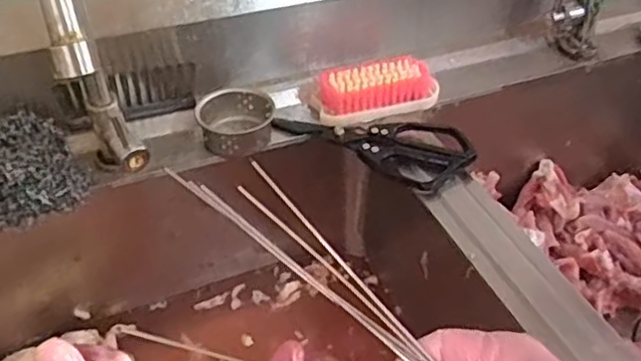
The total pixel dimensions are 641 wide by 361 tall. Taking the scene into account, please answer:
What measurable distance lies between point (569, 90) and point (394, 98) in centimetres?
35.1

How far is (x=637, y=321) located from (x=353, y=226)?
0.38 metres

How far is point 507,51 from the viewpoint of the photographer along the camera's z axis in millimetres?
802

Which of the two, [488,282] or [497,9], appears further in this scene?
[497,9]

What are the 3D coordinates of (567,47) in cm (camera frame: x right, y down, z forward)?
(31.9, -17.1, 80.6)

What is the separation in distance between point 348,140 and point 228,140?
0.12 m

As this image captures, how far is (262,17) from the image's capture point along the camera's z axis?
675 millimetres

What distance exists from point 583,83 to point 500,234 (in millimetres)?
423

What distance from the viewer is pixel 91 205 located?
2.311 ft

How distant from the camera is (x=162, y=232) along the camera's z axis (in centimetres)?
73.4

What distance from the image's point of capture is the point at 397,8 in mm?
734

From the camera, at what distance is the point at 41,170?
0.58 metres

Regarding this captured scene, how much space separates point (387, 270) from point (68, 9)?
50.1 centimetres

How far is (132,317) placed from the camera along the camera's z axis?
2.381 feet

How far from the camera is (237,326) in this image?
2.364 feet

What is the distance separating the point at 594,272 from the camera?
79.9 cm

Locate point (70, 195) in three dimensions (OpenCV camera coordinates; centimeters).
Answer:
(-21.7, 1.2, 59.1)

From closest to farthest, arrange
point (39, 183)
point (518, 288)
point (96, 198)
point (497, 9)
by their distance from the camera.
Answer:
point (518, 288)
point (39, 183)
point (96, 198)
point (497, 9)

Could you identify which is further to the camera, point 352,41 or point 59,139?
point 352,41

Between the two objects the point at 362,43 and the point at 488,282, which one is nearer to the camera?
the point at 488,282

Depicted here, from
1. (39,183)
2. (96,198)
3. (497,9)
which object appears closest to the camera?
(39,183)

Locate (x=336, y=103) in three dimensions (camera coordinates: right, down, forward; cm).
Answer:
(1.7, -8.0, 67.7)

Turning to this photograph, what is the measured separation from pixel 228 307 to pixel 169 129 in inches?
8.22
